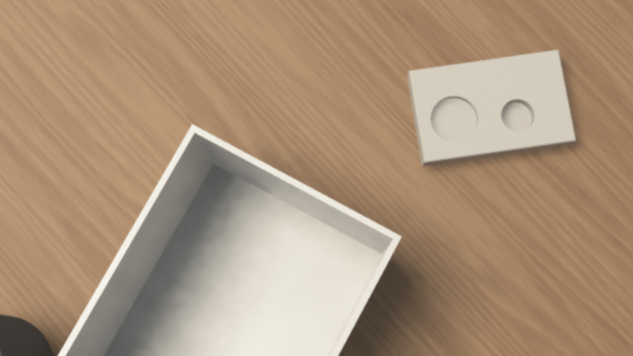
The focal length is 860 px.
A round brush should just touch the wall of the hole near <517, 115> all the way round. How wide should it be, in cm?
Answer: 1.6 cm
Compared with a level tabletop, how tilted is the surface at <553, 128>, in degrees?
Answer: 0 deg
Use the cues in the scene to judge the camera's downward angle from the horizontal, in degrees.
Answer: 79 deg
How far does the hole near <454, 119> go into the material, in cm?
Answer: 0.3 cm
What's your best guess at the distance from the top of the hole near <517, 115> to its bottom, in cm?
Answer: 0.6 cm
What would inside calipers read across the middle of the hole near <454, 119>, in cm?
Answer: 2.3 cm
